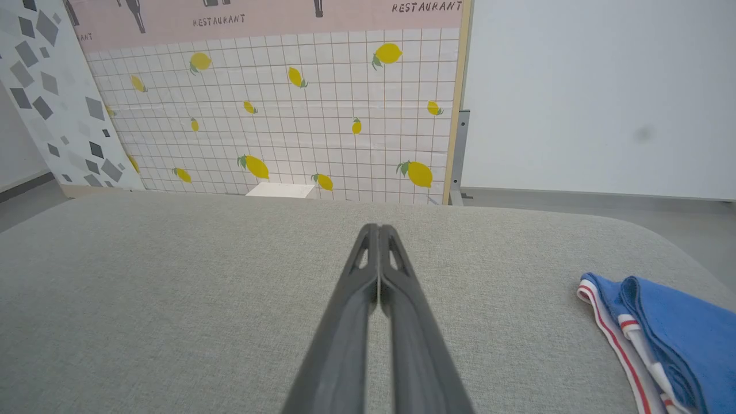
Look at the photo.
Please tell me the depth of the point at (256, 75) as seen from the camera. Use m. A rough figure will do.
0.87 m
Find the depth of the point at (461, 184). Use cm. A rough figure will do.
113 cm
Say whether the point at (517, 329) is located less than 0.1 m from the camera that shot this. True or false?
false
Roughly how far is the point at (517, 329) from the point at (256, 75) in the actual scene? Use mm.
939 mm
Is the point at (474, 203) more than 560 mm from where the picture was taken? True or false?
true
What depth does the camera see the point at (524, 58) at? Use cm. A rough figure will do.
88 cm
